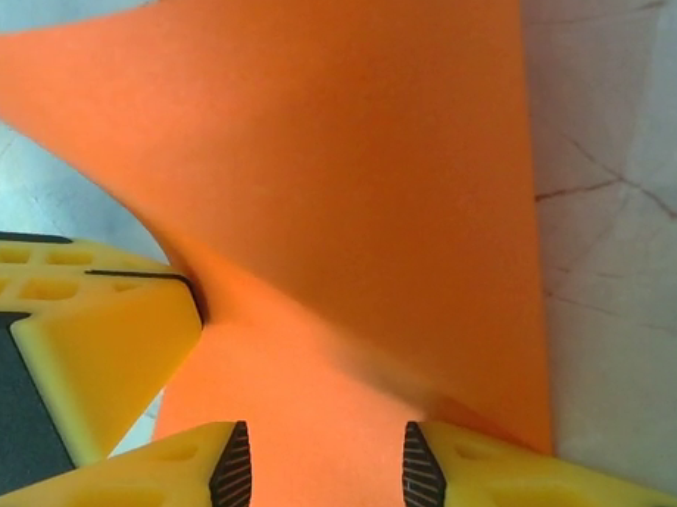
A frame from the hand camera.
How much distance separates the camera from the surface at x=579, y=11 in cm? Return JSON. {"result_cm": 6.0}
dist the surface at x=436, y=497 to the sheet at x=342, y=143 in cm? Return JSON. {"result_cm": 4.8}
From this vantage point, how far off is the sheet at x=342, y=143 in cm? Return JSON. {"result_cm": 8.1}
